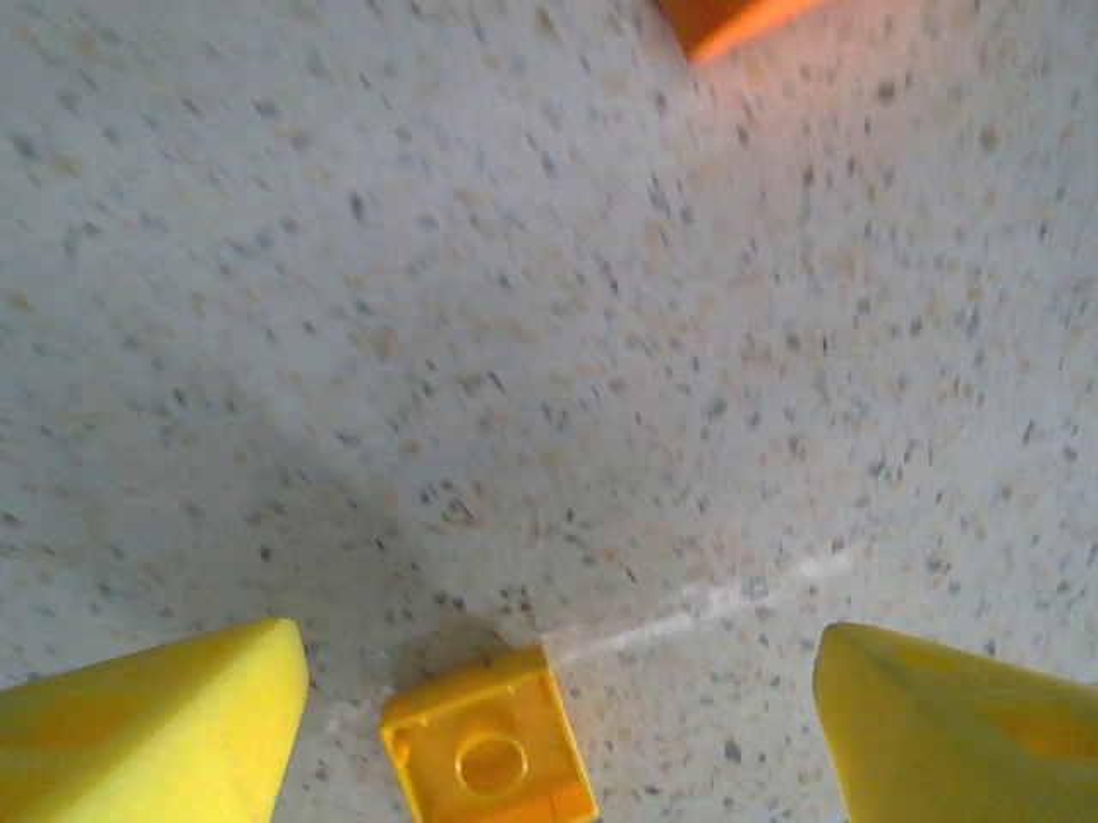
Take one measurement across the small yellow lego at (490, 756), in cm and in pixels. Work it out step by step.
Physical span ≈ 3.2 cm
Edges: (402, 786), (569, 730)
Span in pixels = √((569 - 402)² + (786 - 730)²) = 176 px
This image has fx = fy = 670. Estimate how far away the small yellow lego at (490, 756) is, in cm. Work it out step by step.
Distance = focal length · physical span / span in pixels = 670 · 3.2 / 176 = 12.2 cm
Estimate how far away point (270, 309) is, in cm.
11.8
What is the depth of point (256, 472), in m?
0.121
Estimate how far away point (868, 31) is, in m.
0.128
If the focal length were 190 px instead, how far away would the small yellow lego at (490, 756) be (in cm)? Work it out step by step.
Distance = focal length · physical span / span in pixels = 190 · 3.2 / 176 = 3.5 cm
